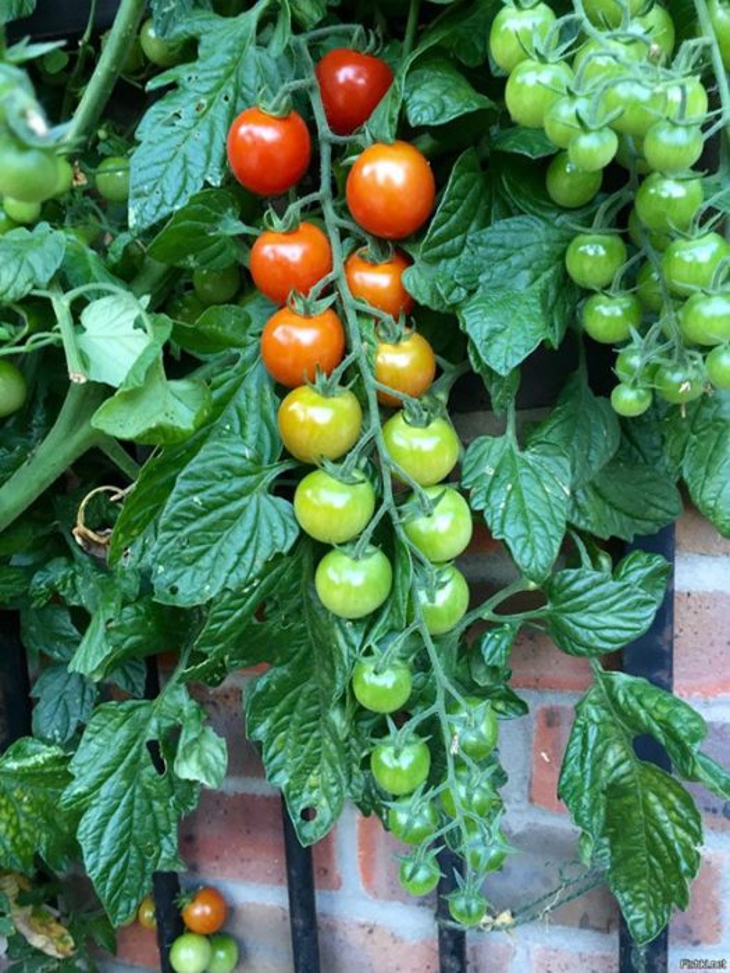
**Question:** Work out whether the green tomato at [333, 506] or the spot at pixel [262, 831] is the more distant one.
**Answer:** The spot at pixel [262, 831].

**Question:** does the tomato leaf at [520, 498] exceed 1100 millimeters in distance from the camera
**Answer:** No.

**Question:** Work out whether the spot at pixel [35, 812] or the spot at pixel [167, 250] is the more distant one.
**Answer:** The spot at pixel [35, 812].

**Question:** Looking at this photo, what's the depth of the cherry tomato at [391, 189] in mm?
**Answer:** 475 millimeters.

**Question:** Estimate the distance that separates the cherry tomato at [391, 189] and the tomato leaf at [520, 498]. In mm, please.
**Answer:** 119 millimeters.

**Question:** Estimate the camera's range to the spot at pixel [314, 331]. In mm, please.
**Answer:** 474 millimeters.

